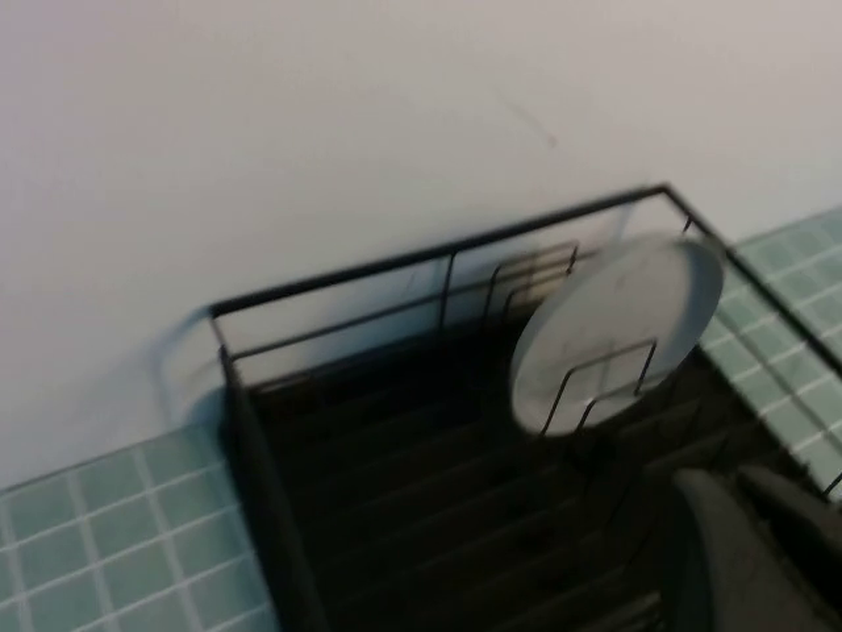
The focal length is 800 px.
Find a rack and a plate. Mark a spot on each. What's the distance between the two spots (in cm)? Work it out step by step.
Rack: at (396, 486), depth ≈ 61.7 cm
Plate: at (620, 329), depth ≈ 59.8 cm
Difference across the image ≈ 20.7 cm
Depth difference = 61.7 - 59.8 = 1.9 cm
Straight-line distance = sqrt(difference across the image^2 + depth difference^2) = sqrt(20.7^2 + 1.9^2) = 20.8 cm
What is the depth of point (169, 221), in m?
0.481
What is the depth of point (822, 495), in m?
0.643
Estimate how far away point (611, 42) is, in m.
0.554
